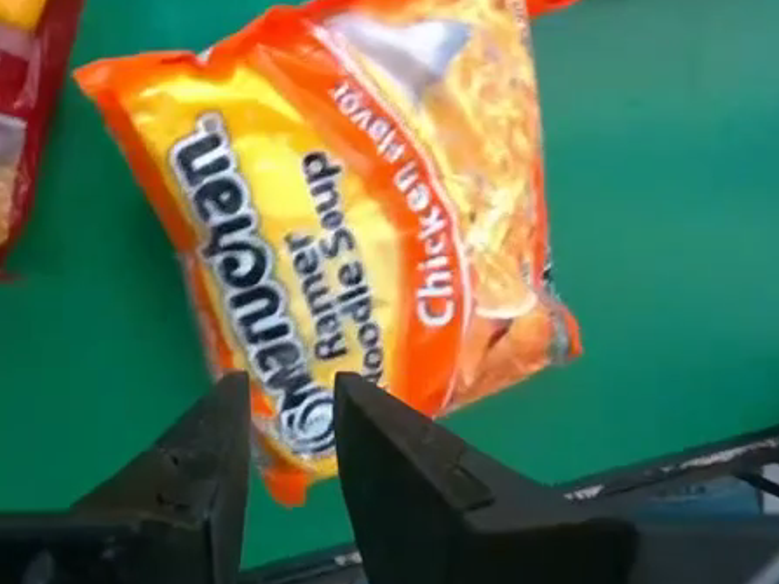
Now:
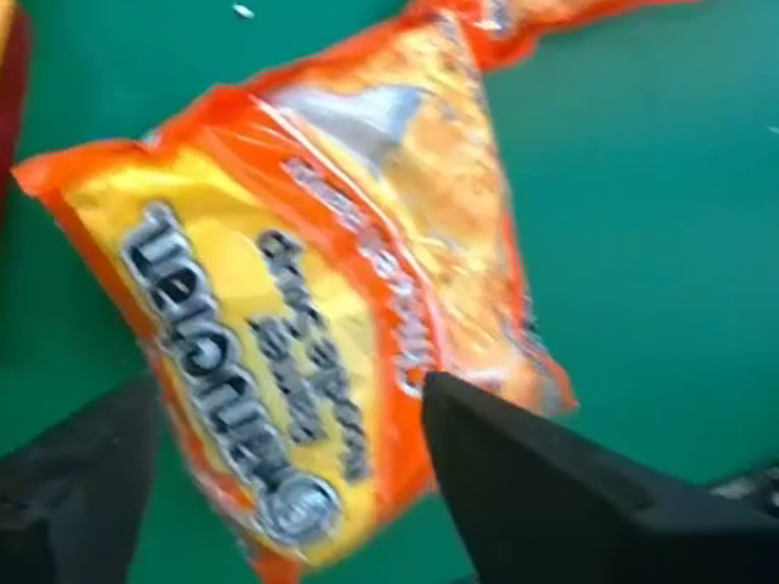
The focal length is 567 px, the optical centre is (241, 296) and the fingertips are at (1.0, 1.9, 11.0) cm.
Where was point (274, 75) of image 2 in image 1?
[330, 0]
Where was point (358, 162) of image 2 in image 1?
[401, 94]
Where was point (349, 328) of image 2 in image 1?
[378, 254]
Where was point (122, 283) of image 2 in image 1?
[168, 191]
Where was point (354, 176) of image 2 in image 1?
[397, 107]
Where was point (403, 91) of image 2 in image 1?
[451, 27]
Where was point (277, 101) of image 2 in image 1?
[331, 26]
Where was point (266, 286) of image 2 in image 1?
[305, 205]
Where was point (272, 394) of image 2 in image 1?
[302, 310]
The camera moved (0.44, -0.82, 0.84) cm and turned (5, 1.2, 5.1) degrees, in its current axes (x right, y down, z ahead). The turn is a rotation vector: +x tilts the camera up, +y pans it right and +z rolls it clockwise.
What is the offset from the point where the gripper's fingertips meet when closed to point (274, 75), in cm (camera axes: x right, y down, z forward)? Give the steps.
In image 1: (330, 0)
Lens distortion: small
With the camera's turn undone = (330, 0) rotated by (-5, -1.2, -5.1) degrees = (291, 55)
Disparity in y = 55 - 75 = -20 px
Pixels from centre = 55 - 296 = -241 px
Depth = (focal length × move down - pixels from centre × move ahead) / disparity = (567 × (-0.82) - (-241) × 0.84) / (-20) = (-464.94 - (-202.44)) / (-20) = -262.5 / (-20) = 13.1 cm
Right of the camera = (x - centre x) × depth / focal length = (274 - 241) × 13.1 / 567 = 0.8 cm
Down from the camera = (y - centre y) × depth / focal length = (75 - 296) × 13.1 / 567 = -5.1 cm
From the fingertips = (right, down, depth) - fingertips = (0.8, -5.1, 13.1) - (1.0, 1.9, 11.0) = (-0.2, -7.0, 2.1) cm
Between the fingers? no
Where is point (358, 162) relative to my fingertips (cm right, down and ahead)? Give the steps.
In image 1: (401, 94)
Lens distortion: small
With the camera's turn undone = (401, 94) rotated by (-5, -1.2, -5.1) degrees = (368, 137)
Disparity in y = 137 - 162 = -25 px
Pixels from centre = 137 - 296 = -159 px
Depth = (focal length × move down - pixels from centre × move ahead) / disparity = (567 × (-0.82) - (-159) × 0.84) / (-25) = (-464.94 - (-133.56)) / (-25) = -331.38 / (-25) = 13.3 cm
Right of the camera = (x - centre x) × depth / focal length = (358 - 241) × 13.3 / 567 = 2.7 cm
Down from the camera = (y - centre y) × depth / focal length = (162 - 296) × 13.3 / 567 = -3.1 cm
From the fingertips = (right, down, depth) - fingertips = (2.7, -3.1, 13.3) - (1.0, 1.9, 11.0) = (1.7, -5.0, 2.3) cm
Between the fingers? no
